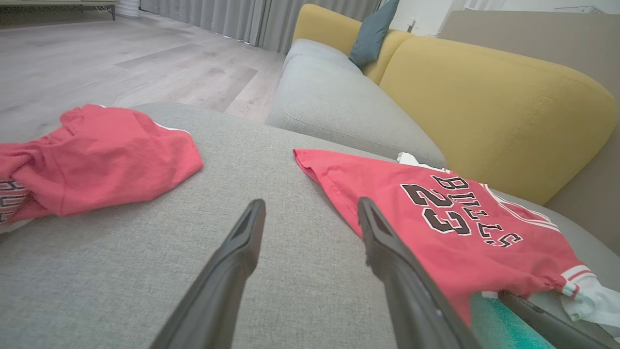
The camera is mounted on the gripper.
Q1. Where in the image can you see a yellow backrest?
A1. (484, 106)

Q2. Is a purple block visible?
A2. no

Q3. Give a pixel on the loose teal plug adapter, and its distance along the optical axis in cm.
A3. not in this picture

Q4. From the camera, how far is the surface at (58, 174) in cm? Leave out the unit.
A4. 17.2

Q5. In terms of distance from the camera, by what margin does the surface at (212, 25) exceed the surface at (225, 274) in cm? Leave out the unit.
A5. 309.4

